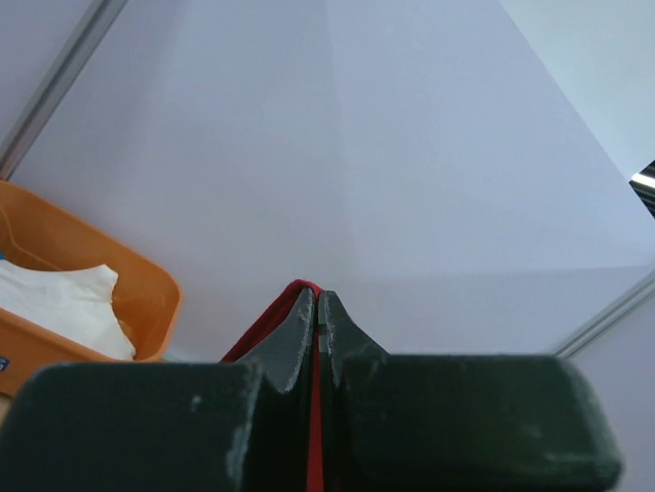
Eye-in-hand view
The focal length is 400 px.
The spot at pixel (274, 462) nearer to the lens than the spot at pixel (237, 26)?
Yes
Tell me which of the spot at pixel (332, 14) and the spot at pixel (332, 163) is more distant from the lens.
spot at pixel (332, 163)
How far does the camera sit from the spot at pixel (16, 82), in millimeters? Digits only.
571
